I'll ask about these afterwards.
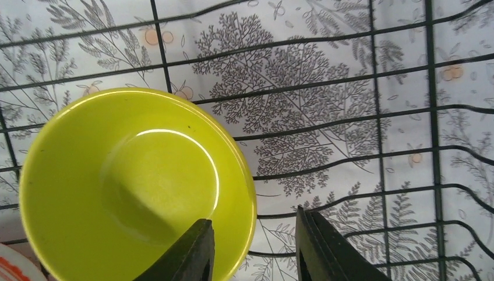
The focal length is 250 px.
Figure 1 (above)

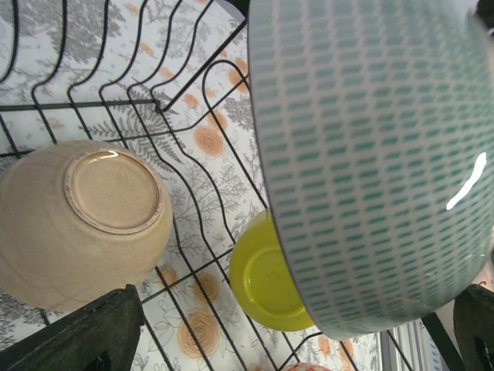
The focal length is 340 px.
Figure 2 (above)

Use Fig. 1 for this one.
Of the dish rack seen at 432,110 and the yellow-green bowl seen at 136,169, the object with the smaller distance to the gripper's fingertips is the yellow-green bowl.
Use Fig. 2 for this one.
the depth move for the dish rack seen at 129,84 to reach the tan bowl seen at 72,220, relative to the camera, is closer
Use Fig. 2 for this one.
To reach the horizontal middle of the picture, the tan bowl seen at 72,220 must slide right.
